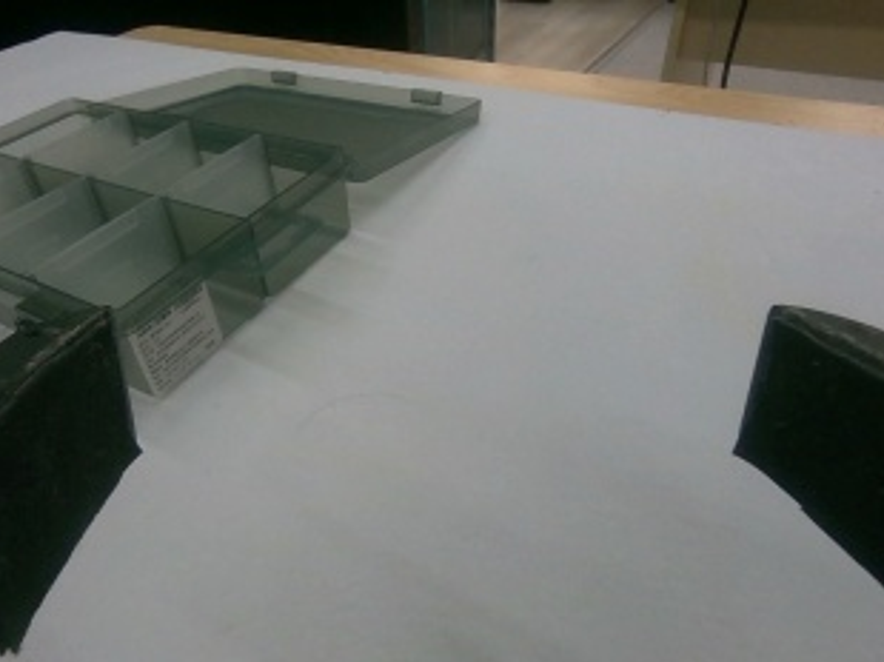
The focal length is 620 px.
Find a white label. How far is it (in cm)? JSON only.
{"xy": [178, 338], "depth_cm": 22.2}
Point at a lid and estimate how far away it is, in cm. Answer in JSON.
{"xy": [383, 121], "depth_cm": 39.4}
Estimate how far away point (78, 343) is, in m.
0.076
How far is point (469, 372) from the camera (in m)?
0.223
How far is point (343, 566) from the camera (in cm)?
17.2
